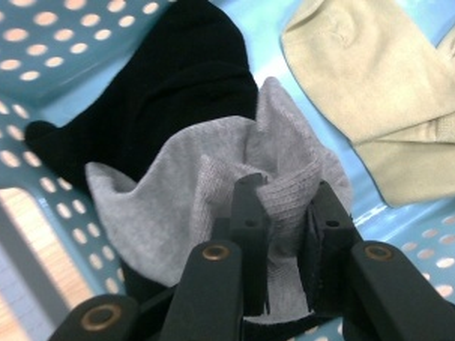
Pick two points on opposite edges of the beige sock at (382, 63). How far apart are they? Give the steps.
Actual size ~ 7.8 cm
Endpoints: (331, 121), (416, 26)
Apparent size = sqrt((416 - 331)**2 + (121 - 26)**2) = 127 px
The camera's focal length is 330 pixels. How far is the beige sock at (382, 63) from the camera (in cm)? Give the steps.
Distance = focal length * actual size / apparent size = 330 * 7.8 / 127 = 20.3 cm
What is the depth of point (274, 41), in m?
0.20
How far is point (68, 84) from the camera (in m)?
0.19
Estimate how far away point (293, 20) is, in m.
0.20
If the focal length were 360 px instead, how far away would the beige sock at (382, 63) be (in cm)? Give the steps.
Distance = focal length * actual size / apparent size = 360 * 7.8 / 127 = 22.1 cm
